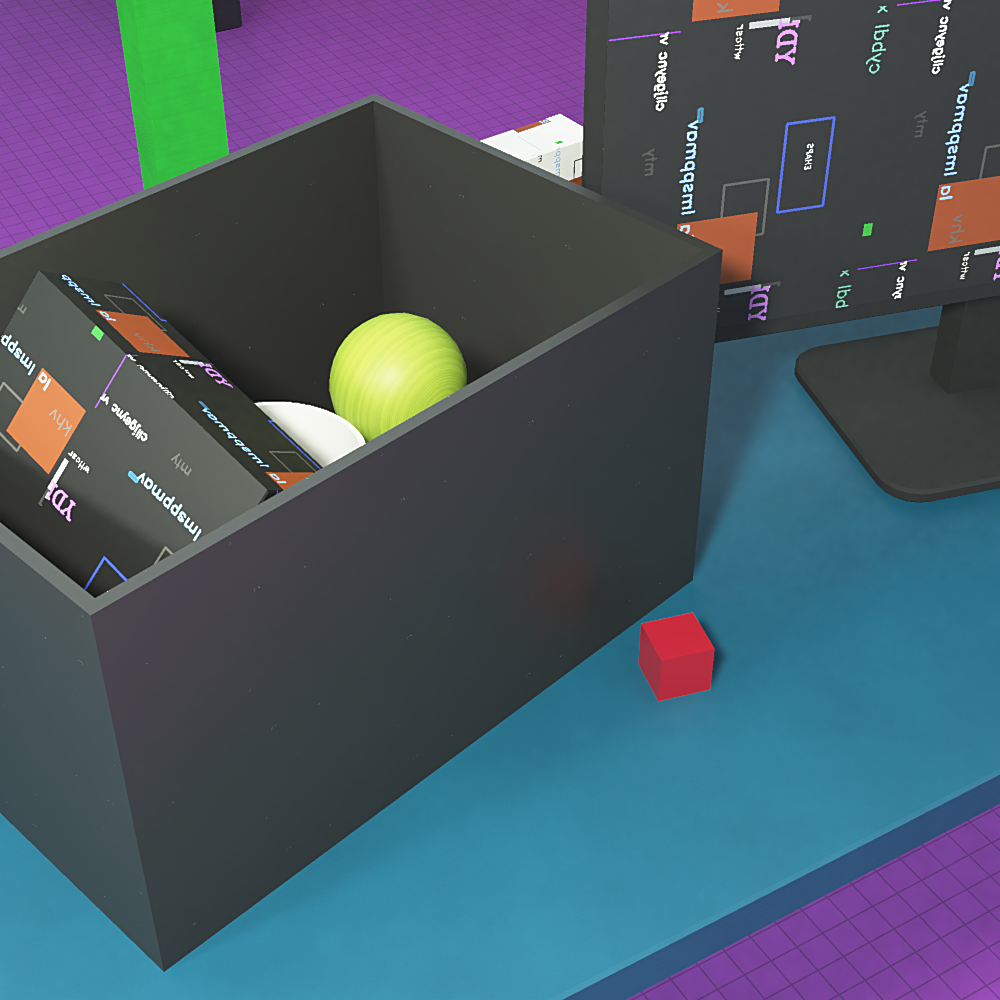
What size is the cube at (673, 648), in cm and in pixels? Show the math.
Real size ≈ 4.2 cm
Edges: (667, 618), (684, 694)
Size in pixels = sqrt((684 - 667)^2 + (694 - 618)^2) = 78 px
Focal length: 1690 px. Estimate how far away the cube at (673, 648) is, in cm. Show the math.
Depth = focal length * real size / size in pixels = 1690 * 4.2 / 78 = 91.0 cm
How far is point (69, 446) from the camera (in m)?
0.747
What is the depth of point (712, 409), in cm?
111.9
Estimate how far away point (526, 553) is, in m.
0.840
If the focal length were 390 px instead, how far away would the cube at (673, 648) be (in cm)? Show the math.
Depth = focal length * real size / size in pixels = 390 * 4.2 / 78 = 21.0 cm
